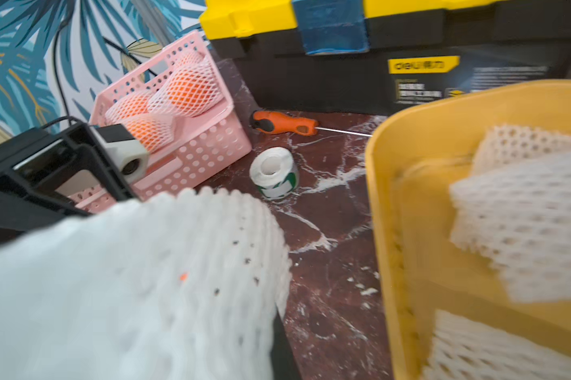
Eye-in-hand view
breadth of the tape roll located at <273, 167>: 50mm
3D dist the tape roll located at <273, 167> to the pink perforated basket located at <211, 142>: 87mm
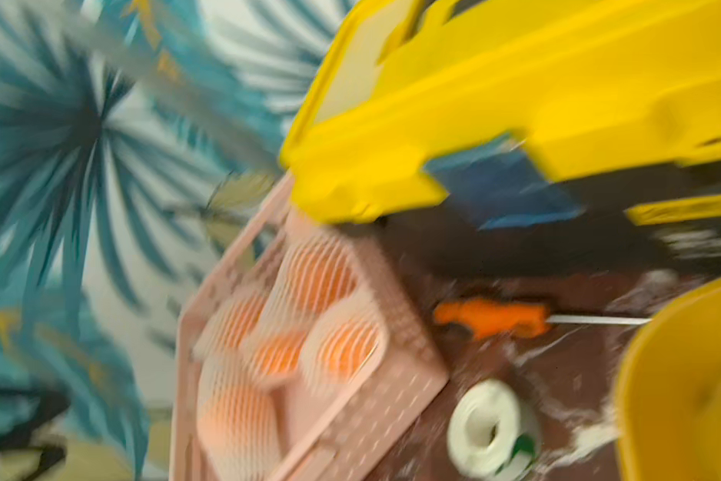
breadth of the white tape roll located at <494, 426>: 57mm
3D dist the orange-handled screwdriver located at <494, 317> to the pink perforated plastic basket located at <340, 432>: 134mm
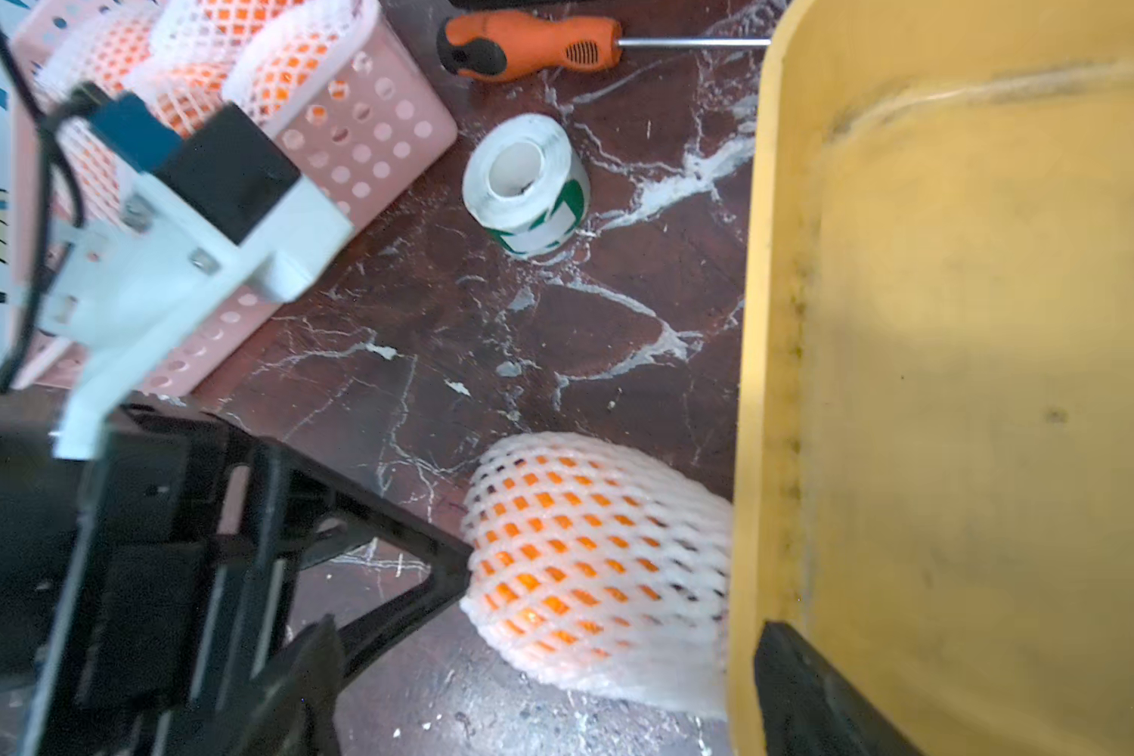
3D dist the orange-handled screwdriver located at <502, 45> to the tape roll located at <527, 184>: 80mm
